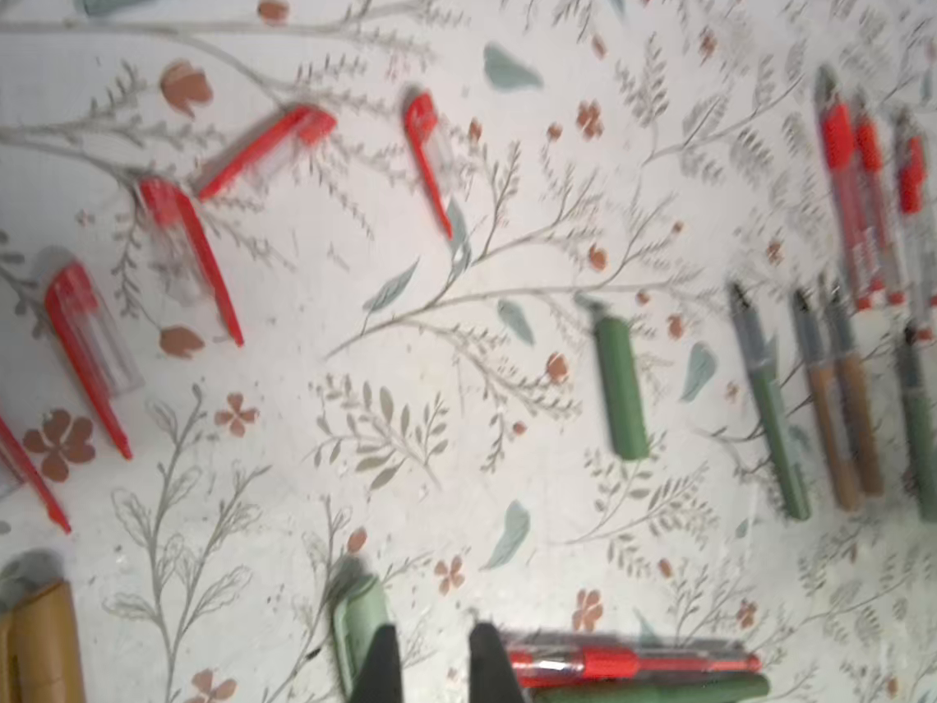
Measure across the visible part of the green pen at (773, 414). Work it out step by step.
Real span ≈ 11.9 cm
Edges: (739, 286), (801, 520)
Span in pixels = √((801 − 739)² + (520 − 286)²) = 242 px
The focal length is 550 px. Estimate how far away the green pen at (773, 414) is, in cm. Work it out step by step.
Depth = focal length × real span / span in pixels = 550 × 11.9 / 242 = 27.0 cm
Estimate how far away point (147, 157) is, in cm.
16.6
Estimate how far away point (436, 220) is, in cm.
21.1
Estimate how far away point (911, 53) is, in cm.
42.1
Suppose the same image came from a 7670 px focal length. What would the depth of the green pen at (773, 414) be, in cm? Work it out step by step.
Depth = focal length × real span / span in pixels = 7670 × 11.9 / 242 = 377.2 cm
